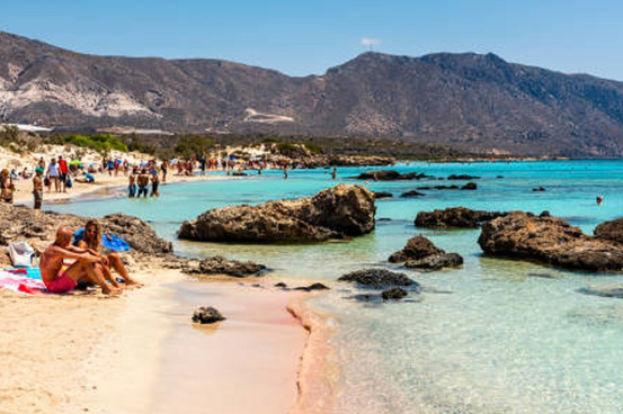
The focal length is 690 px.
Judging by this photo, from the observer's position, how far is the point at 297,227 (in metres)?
17.4

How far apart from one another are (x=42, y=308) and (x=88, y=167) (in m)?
46.1

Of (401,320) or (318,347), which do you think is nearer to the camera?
(318,347)

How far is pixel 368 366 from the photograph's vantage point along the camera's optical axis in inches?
272

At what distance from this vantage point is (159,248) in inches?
572

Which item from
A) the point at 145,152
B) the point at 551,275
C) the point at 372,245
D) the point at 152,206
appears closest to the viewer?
the point at 551,275

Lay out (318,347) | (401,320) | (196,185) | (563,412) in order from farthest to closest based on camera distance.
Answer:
1. (196,185)
2. (401,320)
3. (318,347)
4. (563,412)

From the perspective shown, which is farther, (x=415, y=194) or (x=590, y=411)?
(x=415, y=194)

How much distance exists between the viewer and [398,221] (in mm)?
23379

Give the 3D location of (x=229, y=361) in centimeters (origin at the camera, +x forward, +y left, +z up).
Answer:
(680, 80, -150)

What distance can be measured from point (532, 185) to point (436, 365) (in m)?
49.2

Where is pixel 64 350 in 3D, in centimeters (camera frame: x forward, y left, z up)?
(649, 226, -132)

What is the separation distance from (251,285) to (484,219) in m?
12.3

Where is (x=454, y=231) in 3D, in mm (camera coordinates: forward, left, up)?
(20127, -4181, -709)

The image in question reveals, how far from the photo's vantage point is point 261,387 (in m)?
6.14

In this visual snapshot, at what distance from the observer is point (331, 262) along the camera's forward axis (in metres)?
14.0

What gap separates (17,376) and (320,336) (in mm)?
3398

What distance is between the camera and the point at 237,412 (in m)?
5.47

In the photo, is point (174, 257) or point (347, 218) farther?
point (347, 218)

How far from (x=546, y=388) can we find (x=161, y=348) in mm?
3752

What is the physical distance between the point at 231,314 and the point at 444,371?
3257mm

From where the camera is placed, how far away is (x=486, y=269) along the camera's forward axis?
509 inches

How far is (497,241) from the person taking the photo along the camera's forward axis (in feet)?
48.2
